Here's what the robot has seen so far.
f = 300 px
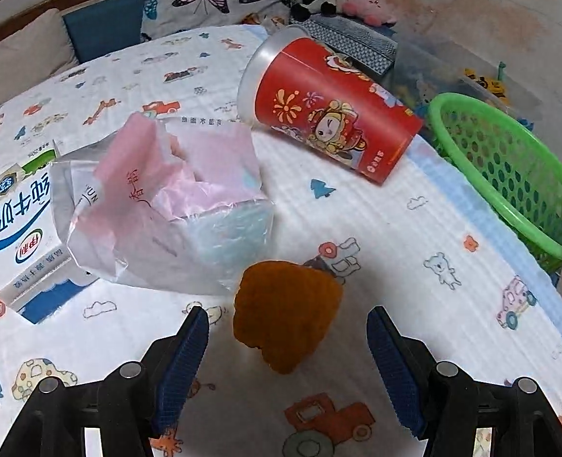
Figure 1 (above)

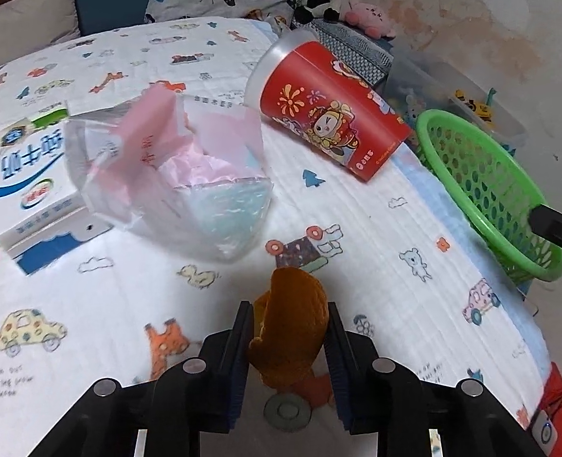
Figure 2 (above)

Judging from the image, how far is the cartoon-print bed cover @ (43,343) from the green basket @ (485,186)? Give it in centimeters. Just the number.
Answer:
56.6
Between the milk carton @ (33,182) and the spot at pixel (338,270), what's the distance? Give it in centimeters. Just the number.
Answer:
18.6
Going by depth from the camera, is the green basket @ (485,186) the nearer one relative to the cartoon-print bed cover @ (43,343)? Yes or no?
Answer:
No
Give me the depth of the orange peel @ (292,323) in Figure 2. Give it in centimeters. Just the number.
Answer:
9.9
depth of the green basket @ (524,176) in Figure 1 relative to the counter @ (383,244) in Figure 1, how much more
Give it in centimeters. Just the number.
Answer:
16.3
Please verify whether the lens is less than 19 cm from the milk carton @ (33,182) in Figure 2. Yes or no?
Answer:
Yes
